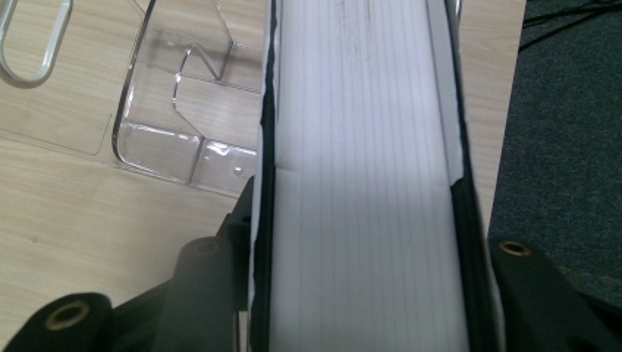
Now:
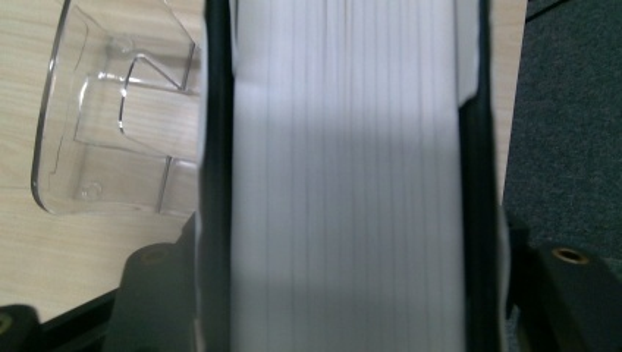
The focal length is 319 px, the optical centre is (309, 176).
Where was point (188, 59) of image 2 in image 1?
[226, 54]
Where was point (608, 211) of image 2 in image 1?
[604, 230]
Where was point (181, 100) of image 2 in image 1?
[217, 89]
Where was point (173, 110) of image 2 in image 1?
[209, 96]
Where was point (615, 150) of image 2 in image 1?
[612, 171]
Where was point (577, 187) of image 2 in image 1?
[574, 204]
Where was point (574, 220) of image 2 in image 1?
[571, 237]
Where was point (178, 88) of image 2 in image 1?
[215, 78]
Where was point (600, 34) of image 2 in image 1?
[600, 60]
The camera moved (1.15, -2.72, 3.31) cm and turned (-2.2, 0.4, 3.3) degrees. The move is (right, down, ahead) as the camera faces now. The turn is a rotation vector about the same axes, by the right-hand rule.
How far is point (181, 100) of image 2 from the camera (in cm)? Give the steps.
Match in image 1: (217, 89)
Lens distortion: small
With the camera's turn undone = (217, 89) rotated by (2.2, -0.4, -3.3) degrees = (208, 81)
Parallax in x = 208 - 181 = 27 px
Pixels from centre = 208 - 309 = -101 px
Depth = (focal length · move right - pixels from centre · move ahead) / parallax = (319 · 1.15 - (-101) · 3.31) / 27 = (366.85 - (-334.31)) / 27 = 701.16 / 27 = 26.0 cm
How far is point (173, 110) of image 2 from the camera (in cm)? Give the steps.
Match in image 1: (209, 96)
Lens distortion: small
With the camera's turn undone = (209, 96) rotated by (2.2, -0.4, -3.3) degrees = (201, 89)
Parallax in x = 201 - 173 = 28 px
Pixels from centre = 201 - 309 = -108 px
Depth = (focal length · move right - pixels from centre · move ahead) / parallax = (319 · 1.15 - (-108) · 3.31) / 28 = (366.85 - (-357.48)) / 28 = 724.33 / 28 = 25.9 cm
